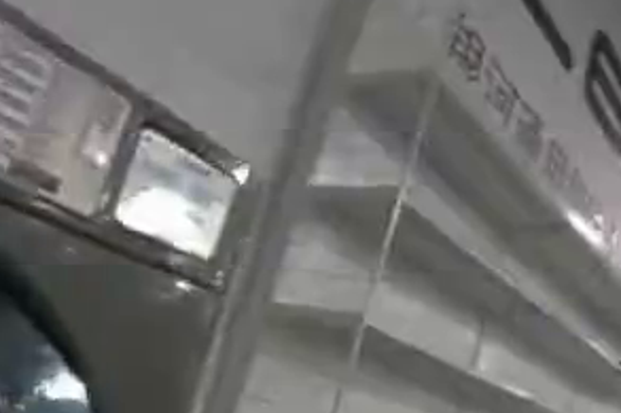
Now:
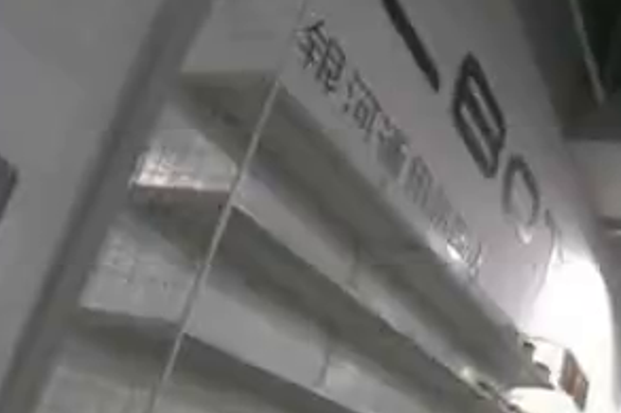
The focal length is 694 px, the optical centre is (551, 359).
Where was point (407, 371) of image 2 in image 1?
[552, 352]
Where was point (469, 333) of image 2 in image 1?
[609, 312]
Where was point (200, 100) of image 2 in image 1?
[360, 101]
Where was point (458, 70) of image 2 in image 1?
[589, 48]
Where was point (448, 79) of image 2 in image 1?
[580, 58]
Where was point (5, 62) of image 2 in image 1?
[204, 84]
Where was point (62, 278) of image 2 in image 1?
[255, 277]
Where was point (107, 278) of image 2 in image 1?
[292, 274]
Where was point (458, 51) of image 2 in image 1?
[589, 29]
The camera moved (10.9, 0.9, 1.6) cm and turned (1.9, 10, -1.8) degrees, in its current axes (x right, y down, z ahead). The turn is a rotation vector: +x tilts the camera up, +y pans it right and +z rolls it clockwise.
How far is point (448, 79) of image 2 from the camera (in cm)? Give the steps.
Match in image 1: (580, 58)
Lens distortion: small
With the camera's turn undone = (580, 58) rotated by (-1.9, -10, 1.8) degrees = (468, 82)
Parallax in x = 468 - 448 = 20 px
Pixels from centre = 468 - 551 = -83 px
Depth = (focal length * move right - pixels from centre * move ahead) / parallax = (694 * 10.9 - (-83) * 1.6) / 20 = (7564.6 - (-132.8)) / 20 = 7697.4 / 20 = 384.9 cm
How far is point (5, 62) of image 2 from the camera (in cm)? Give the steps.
Match in image 1: (204, 84)
Lens distortion: too large to triangulate
Depth ≈ 163.8 cm
